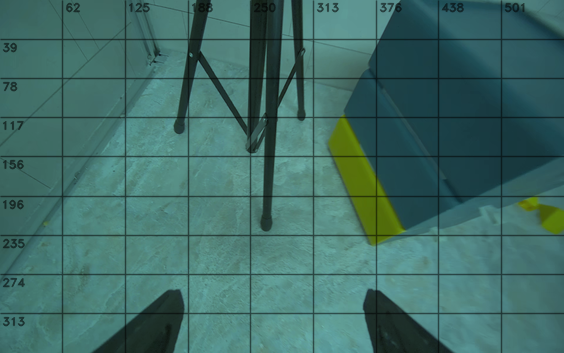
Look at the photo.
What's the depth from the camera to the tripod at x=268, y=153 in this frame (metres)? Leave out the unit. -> 0.221
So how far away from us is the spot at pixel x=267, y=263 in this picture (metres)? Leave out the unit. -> 0.276
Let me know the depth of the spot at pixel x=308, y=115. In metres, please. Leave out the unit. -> 0.427
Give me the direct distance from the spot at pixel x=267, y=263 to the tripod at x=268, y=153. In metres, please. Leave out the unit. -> 0.147
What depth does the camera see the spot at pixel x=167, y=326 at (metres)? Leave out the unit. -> 0.081
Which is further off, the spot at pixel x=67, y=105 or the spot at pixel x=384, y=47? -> spot at pixel x=67, y=105
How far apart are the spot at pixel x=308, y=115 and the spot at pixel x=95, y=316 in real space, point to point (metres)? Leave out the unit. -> 0.444
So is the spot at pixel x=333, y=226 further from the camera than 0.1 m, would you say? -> Yes
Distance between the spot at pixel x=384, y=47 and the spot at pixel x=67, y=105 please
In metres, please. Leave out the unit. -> 0.477
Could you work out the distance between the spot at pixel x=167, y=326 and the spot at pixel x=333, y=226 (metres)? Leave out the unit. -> 0.272
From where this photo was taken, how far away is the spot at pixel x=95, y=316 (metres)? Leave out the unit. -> 0.226
